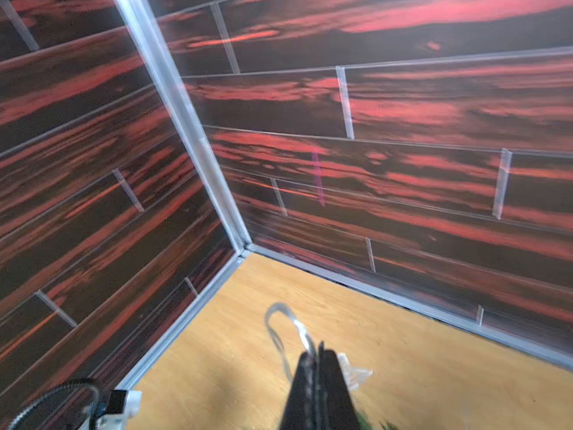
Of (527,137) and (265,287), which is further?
(265,287)

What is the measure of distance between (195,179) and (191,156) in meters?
0.06

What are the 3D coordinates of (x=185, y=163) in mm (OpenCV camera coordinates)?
(-268, -130, 816)

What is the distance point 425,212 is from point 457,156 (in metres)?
0.12

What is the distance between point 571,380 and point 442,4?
1.935ft

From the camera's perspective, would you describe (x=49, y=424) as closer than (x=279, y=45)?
No

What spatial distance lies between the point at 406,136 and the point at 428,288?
33.5 centimetres

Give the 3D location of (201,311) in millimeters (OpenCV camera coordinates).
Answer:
(-222, 236, 824)

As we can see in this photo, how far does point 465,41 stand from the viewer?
1.029ft

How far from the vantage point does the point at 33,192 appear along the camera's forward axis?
1.920ft

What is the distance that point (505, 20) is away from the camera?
0.28 metres

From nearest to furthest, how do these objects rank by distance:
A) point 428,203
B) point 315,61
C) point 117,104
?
point 315,61 → point 428,203 → point 117,104

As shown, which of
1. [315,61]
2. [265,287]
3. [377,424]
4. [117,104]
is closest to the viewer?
[315,61]

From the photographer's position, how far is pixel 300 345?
669 mm

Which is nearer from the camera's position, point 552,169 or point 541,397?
point 552,169

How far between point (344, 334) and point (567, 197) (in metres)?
0.47

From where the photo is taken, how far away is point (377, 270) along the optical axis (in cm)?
68.2

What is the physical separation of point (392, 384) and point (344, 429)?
581mm

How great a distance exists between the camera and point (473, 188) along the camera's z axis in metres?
0.42

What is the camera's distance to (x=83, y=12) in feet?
1.91

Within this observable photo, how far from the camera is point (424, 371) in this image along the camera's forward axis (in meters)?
0.55

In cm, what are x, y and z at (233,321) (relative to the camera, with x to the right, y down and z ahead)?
(-12.8, 24.7, 77.2)

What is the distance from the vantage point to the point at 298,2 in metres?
0.41
